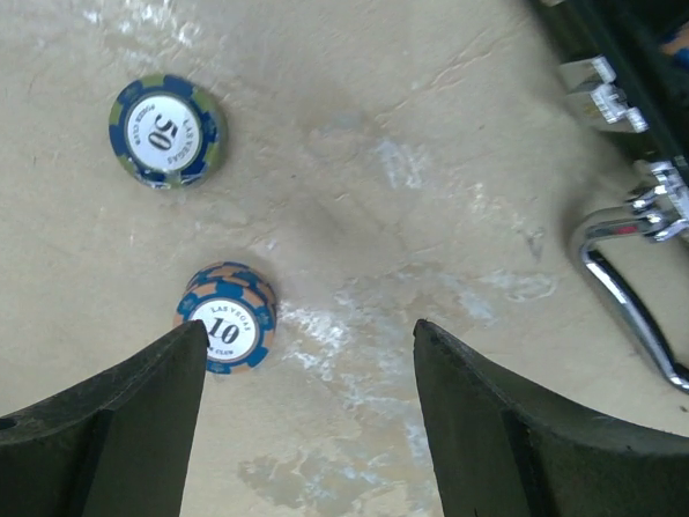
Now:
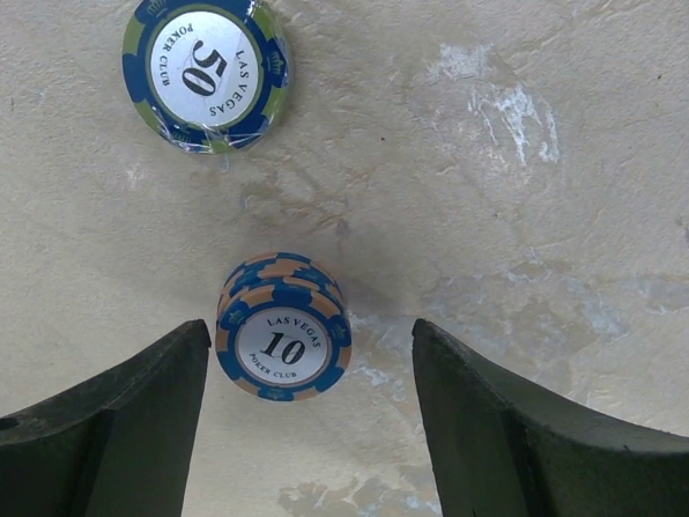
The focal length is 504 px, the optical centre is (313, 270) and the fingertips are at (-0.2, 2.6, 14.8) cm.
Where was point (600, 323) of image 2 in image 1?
[475, 310]
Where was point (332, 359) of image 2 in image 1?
[259, 340]
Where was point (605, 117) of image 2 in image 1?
[449, 156]
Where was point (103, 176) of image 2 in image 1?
[97, 209]
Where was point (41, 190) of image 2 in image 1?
[52, 220]
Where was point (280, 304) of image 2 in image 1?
[220, 296]
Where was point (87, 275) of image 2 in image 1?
[85, 284]
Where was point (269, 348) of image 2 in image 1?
[212, 330]
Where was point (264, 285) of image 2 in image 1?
[209, 281]
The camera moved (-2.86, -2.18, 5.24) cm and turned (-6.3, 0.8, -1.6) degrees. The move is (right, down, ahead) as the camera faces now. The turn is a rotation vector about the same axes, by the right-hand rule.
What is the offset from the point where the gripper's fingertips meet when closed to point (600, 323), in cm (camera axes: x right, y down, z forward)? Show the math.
Same point in image 1: (475, 310)
Lens distortion: small
Without the rotation = (475, 310) rotated by (6.3, -0.8, 1.6) degrees = (466, 259)
Shift in x = 466 - 600 = -134 px
Pixels from centre = 466 - 313 = 153 px
Depth = (focal length * move right - pixels from centre * move ahead) / shift = (504 * (-2.86) - 153 * 5.24) / (-134) = (-1441.44 - 801.72) / (-134) = -2243.16 / (-134) = 16.7 cm
Right of the camera = (x - centre x) * depth / focal length = (600 - 313) * 16.7 / 504 = 9.5 cm
Down from the camera = (y - centre y) * depth / focal length = (323 - 270) * 16.7 / 504 = 1.8 cm
From the fingertips = (right, down, depth) - fingertips = (9.5, 1.8, 16.7) - (-0.2, 2.6, 14.8) = (9.7, -0.8, 1.9) cm
If I closed now, would that point be between the fingertips? no
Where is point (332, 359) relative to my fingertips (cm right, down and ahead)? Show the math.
Same point in image 1: (259, 340)
Lens distortion: small
Without the rotation = (259, 340) rotated by (6.3, -0.8, 1.6) degrees = (251, 283)
Shift in x = 251 - 332 = -81 px
Pixels from centre = 251 - 313 = -62 px
Depth = (focal length * move right - pixels from centre * move ahead) / shift = (504 * (-2.86) - (-62) * 5.24) / (-81) = (-1441.44 - (-324.88)) / (-81) = -1116.56 / (-81) = 13.8 cm
Right of the camera = (x - centre x) * depth / focal length = (332 - 313) * 13.8 / 504 = 0.5 cm
Down from the camera = (y - centre y) * depth / focal length = (359 - 270) * 13.8 / 504 = 2.4 cm
From the fingertips = (right, down, depth) - fingertips = (0.5, 2.4, 13.8) - (-0.2, 2.6, 14.8) = (0.7, -0.2, -1.0) cm
If I closed now, would that point be between the fingertips? yes
